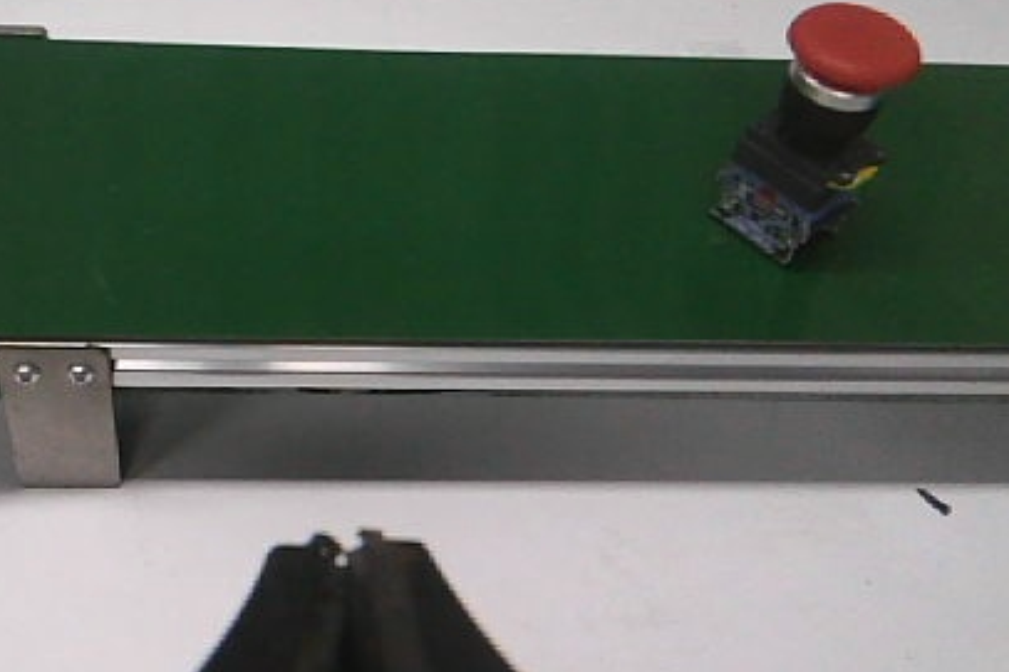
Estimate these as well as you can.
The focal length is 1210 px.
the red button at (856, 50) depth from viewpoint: 36 centimeters
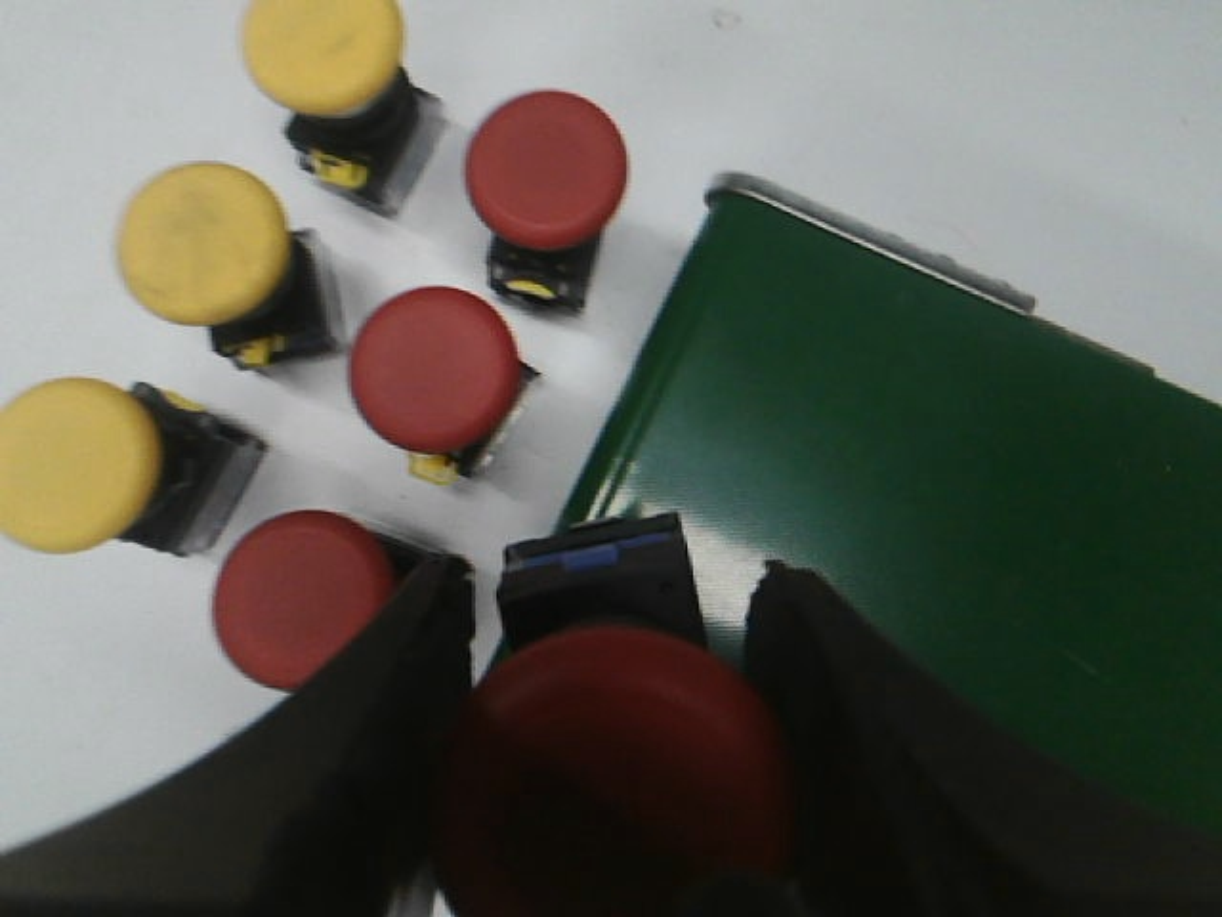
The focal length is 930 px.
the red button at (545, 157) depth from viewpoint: 21 centimeters
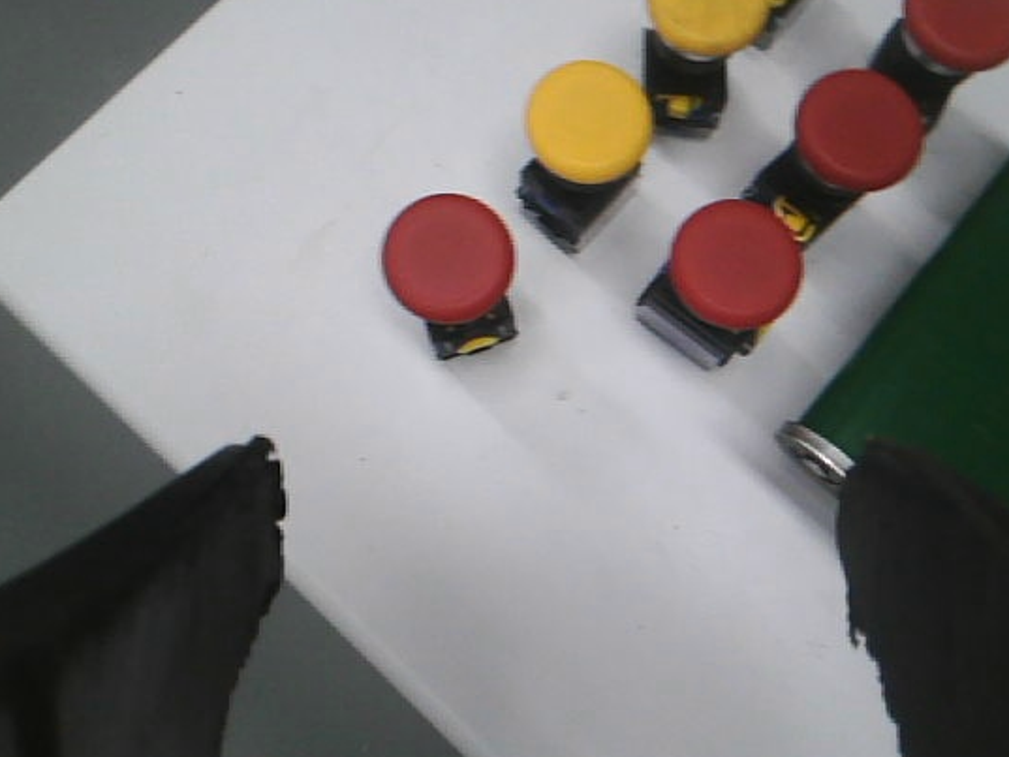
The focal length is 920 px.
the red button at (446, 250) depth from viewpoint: 26 centimeters
